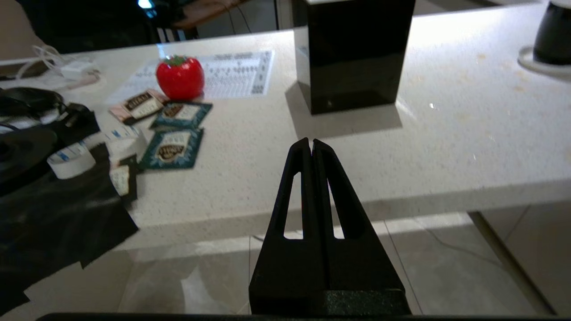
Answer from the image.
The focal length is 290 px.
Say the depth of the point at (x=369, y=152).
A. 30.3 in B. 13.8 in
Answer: B
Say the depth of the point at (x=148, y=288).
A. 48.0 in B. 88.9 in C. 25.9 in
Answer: A
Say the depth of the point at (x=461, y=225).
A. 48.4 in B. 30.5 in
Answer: A
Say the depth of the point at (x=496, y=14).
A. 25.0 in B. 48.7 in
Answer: A
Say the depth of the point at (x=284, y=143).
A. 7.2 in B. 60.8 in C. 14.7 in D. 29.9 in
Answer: C
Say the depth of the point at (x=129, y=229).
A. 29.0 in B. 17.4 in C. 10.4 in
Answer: C
